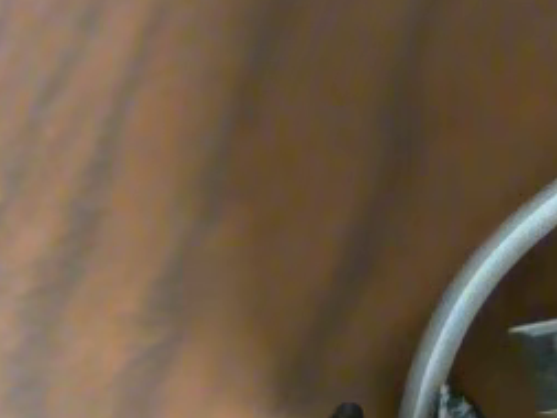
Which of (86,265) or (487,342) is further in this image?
(86,265)

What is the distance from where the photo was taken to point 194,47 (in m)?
0.10

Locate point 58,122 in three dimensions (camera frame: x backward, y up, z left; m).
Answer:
(-0.120, 0.014, 0.034)

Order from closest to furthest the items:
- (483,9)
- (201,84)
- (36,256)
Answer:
(483,9) → (201,84) → (36,256)

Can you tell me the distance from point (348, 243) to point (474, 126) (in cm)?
2.3

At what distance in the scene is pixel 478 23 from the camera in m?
0.08

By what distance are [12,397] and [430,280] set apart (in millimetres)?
82

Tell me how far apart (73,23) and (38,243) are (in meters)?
0.04

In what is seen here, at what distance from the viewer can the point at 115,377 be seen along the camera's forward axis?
122 millimetres

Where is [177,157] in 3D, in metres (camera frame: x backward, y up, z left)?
(-0.109, 0.008, 0.014)

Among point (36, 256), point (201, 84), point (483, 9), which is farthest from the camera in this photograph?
point (36, 256)

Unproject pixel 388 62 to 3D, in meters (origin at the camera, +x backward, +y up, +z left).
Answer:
(-0.090, 0.019, -0.014)

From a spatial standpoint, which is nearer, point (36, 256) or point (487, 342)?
point (487, 342)

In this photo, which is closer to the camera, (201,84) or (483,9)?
(483,9)

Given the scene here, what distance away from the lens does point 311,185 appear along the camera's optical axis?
0.10 m

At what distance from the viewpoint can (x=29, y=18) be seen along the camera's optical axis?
11.9cm

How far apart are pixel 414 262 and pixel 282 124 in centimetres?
2.6

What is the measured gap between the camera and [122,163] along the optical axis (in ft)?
0.38

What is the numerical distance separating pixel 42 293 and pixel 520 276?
0.08 metres

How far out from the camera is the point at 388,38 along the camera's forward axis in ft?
0.29

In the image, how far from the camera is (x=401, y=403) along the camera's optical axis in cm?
9.7

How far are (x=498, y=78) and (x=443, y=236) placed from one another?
0.070 ft

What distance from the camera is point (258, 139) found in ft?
0.33
